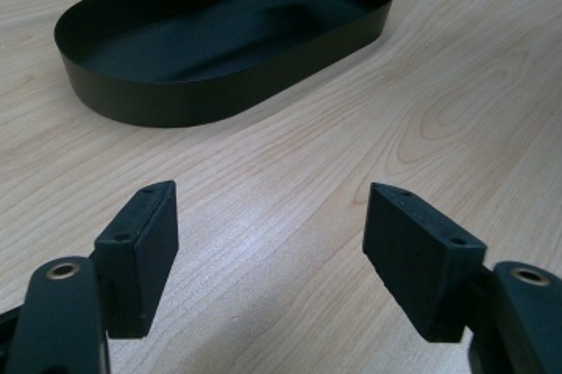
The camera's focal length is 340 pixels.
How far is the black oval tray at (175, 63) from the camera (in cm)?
23.3
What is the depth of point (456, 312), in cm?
7.0
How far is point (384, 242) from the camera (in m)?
0.09
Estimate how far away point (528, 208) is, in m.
0.17
